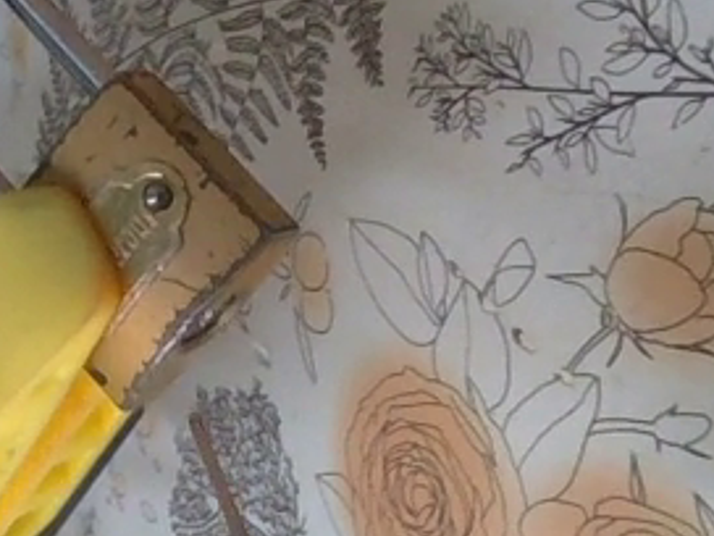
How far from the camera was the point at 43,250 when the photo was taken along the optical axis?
0.11 meters

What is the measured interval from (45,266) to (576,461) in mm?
69

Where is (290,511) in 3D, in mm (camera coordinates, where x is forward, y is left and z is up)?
(187, 12, -44)

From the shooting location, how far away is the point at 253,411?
0.20 metres

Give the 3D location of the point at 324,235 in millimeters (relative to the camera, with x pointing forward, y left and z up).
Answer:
(172, 6, 5)

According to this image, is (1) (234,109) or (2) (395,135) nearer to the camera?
(2) (395,135)

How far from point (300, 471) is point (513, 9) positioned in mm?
91

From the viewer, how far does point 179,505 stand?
0.22 m

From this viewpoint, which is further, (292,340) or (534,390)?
(292,340)

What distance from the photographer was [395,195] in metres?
0.16

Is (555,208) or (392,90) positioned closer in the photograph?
(555,208)

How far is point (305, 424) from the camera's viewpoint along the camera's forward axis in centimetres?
18.0

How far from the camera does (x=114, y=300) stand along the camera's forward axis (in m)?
0.11

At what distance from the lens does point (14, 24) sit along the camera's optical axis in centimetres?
28.8

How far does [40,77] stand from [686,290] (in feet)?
0.68

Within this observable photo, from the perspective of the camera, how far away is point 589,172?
12.6 cm

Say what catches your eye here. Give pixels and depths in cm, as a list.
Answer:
- small brass padlock (185, 237): 10.8 cm
